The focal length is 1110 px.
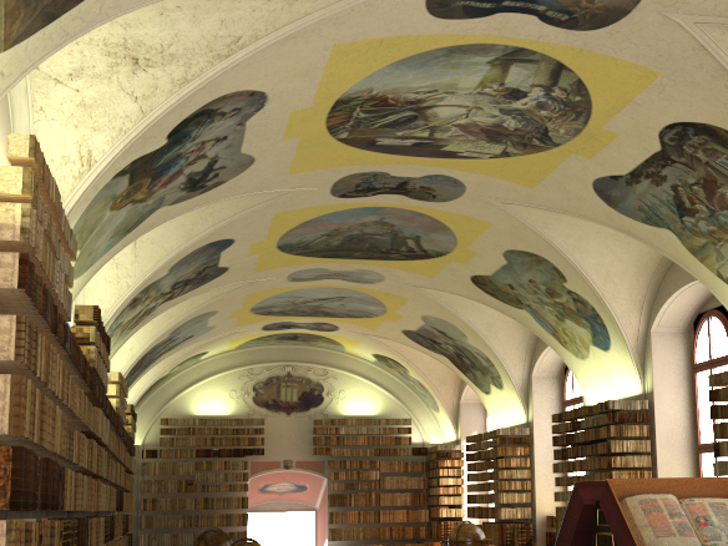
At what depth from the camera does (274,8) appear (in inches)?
473

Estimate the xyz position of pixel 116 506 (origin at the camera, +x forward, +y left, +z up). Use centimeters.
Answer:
(2375, 519, -494)

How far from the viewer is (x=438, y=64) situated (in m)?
14.5

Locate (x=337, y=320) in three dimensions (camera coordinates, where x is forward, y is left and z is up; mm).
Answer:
(34021, 802, -1475)

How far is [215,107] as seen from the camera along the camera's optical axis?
13795 mm

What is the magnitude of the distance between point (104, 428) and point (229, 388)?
19.7 meters

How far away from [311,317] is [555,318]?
10.8 metres

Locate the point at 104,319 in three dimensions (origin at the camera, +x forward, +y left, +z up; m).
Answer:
(20.61, 4.69, -0.86)

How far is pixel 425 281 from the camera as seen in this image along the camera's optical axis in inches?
1063

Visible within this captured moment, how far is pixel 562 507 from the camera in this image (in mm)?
24367

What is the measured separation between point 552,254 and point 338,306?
1099 centimetres

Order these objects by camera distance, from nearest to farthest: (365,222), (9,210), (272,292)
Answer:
(9,210) < (365,222) < (272,292)

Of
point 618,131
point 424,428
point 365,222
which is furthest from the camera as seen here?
point 424,428

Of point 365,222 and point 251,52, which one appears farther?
point 365,222

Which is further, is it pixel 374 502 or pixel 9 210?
pixel 374 502

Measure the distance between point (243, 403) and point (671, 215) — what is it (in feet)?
76.5

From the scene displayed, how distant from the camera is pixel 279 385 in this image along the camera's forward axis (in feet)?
127

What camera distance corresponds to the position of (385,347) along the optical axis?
36.1 m

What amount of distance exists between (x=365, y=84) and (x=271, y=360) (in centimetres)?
2476

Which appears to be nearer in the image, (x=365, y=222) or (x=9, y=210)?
(x=9, y=210)

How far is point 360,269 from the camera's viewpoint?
27.0 m

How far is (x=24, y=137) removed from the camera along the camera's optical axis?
9.13 metres

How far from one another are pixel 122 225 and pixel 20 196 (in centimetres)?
684
